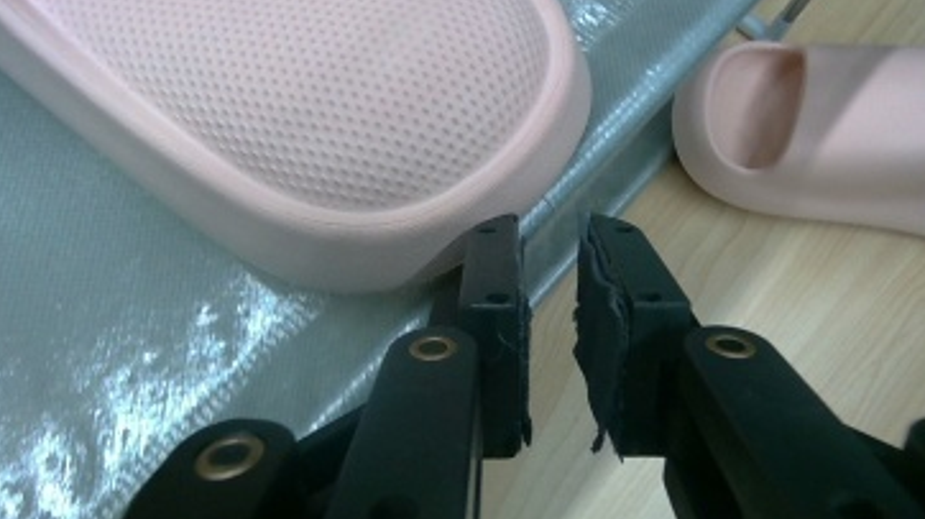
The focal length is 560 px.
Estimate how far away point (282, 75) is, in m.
0.130
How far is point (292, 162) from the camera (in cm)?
12.8
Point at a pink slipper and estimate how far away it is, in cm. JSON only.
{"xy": [841, 134], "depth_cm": 28.1}
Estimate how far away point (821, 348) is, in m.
0.317
